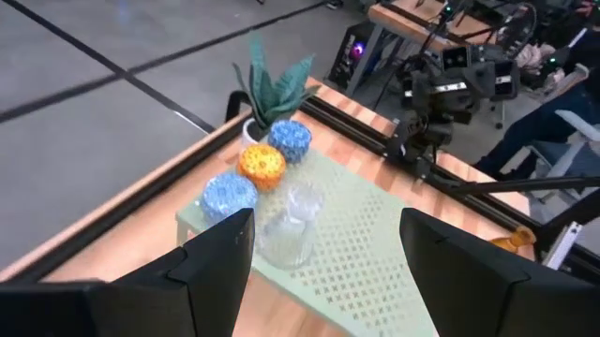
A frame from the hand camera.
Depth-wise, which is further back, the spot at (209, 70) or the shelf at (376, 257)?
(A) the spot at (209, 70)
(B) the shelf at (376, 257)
A
